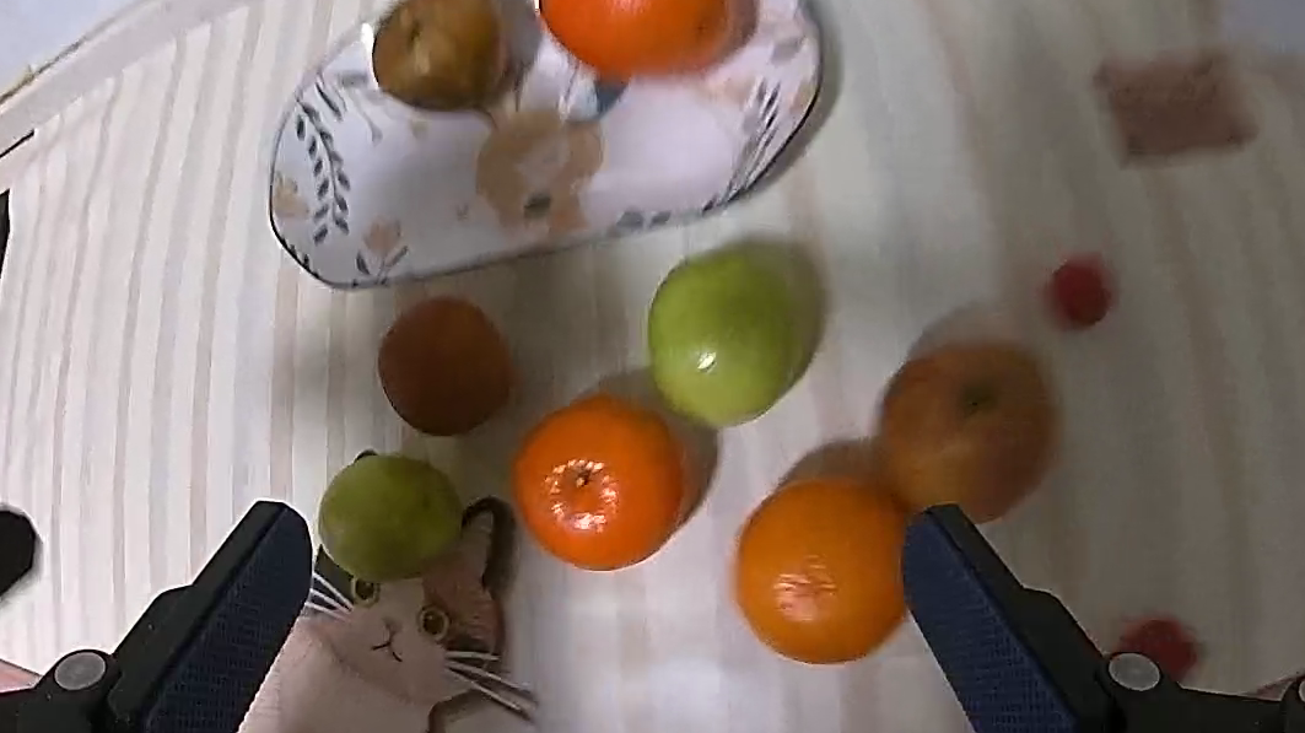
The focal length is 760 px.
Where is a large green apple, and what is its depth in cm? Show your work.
Position in the image: (734, 339)
Edge pixels: (734, 241), (734, 426)
Size in the image = 426 - 241 = 185 px
Physical size ≈ 6.4 cm
Depth = focal length × physical size / size in the image = 760 × 6.4 / 185 = 26.3 cm
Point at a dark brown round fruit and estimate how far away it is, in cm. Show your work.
Position in the image: (446, 364)
Edge pixels: (405, 311), (485, 424)
Size in the image = √((485 - 405)² + (424 - 311)²) = 138 px
Physical size ≈ 5.4 cm
Depth = focal length × physical size / size in the image = 760 × 5.4 / 138 = 29.7 cm
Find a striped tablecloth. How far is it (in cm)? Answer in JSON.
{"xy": [165, 249], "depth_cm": 41.8}
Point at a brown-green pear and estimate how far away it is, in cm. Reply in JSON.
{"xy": [440, 44], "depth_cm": 30.7}
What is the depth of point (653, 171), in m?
0.315
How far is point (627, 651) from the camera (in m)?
0.269
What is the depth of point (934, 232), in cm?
27.8
